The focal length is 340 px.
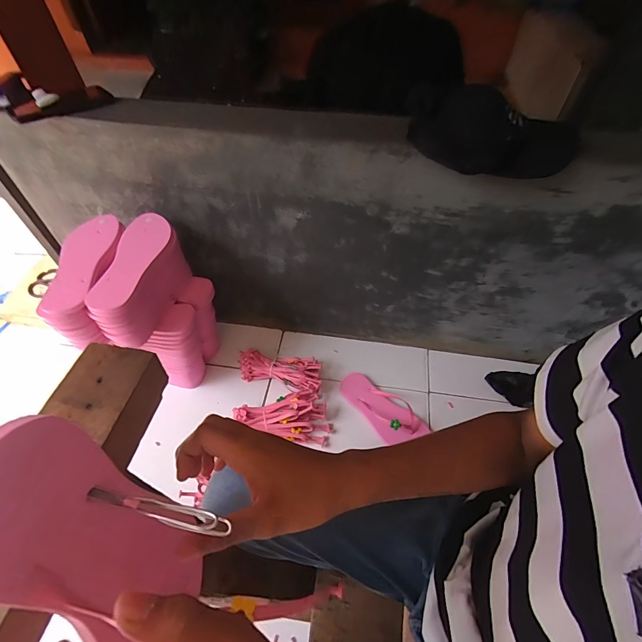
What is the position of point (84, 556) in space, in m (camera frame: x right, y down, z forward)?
(-0.129, 0.128, 0.187)

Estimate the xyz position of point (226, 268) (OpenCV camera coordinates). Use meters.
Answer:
(-0.229, -0.126, 0.831)

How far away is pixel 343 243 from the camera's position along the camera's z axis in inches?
28.15

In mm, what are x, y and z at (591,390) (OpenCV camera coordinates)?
(225, 58, 286)

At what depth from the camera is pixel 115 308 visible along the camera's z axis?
57.5 centimetres

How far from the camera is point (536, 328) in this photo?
77.4 cm

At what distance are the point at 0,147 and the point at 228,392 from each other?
67.6 cm

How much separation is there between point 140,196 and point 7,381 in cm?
76.9

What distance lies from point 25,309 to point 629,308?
145.9 cm

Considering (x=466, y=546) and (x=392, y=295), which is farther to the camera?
(x=392, y=295)

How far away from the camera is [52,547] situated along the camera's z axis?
177 millimetres

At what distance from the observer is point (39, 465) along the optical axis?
0.171 meters

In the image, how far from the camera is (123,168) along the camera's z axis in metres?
0.665

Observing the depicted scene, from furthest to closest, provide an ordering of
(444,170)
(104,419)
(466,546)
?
(444,170)
(466,546)
(104,419)

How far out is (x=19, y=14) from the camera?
80.5 centimetres

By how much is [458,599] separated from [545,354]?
0.637 meters

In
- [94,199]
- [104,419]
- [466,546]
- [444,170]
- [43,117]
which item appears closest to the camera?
[104,419]

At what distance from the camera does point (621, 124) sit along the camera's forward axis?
0.833m

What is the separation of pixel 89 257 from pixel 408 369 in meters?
0.762

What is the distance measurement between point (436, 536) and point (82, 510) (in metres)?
0.392

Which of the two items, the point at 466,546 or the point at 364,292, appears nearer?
the point at 466,546

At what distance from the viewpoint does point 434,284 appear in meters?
0.747

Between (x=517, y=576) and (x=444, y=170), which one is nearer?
(x=517, y=576)
